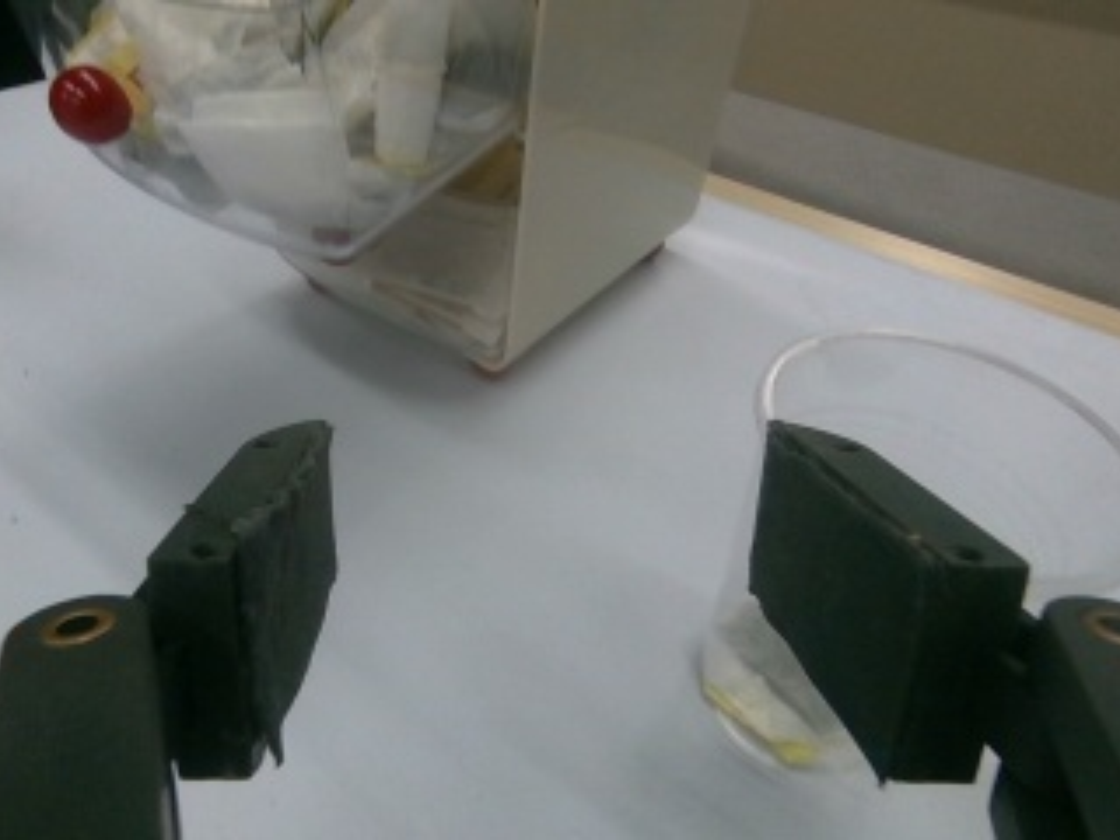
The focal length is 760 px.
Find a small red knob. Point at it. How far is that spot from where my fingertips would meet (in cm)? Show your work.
Where the fingertips would meet: pixel (535, 464), depth ≈ 11.2 cm
Small red knob: pixel (85, 96), depth ≈ 16.9 cm
Forward = object depth - fingertip depth = 16.9 - 11.2 = 5.7 cm
Right of the fingertips ≈ -9.6 cm
Down from the fingertips ≈ -7.9 cm
Total distance = sqrt(forward^2 + right^2 + down^2) = sqrt(5.7^2 + (-9.6)^2 + (-7.9)^2) = 13.7 cm
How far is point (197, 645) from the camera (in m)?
0.069
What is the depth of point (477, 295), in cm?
25.8
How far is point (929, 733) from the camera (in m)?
0.072
